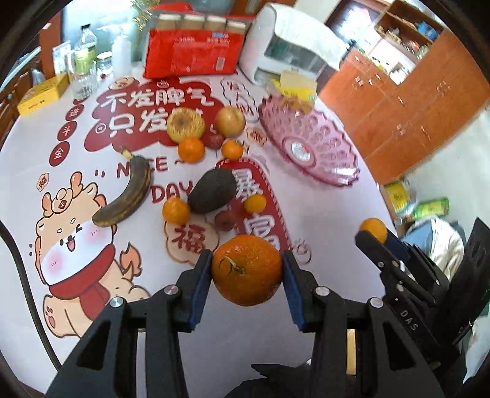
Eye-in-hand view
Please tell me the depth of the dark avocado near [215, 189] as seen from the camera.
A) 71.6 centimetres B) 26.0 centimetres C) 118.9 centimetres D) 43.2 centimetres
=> B
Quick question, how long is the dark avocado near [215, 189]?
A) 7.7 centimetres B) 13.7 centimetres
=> A
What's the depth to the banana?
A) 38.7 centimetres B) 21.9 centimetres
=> B
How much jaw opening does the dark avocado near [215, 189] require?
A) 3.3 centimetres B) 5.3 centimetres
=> B
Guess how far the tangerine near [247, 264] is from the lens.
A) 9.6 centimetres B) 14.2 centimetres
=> A
